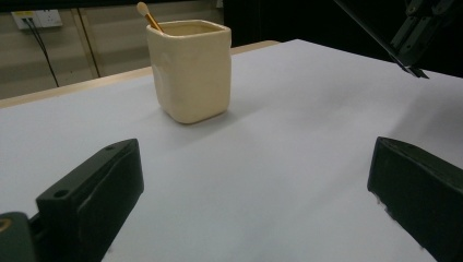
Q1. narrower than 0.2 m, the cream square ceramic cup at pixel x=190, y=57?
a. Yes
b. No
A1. a. Yes

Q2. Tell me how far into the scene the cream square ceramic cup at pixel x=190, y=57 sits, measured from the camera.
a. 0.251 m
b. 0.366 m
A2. a. 0.251 m

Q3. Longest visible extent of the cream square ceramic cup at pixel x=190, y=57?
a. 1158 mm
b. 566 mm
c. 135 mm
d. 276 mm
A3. c. 135 mm

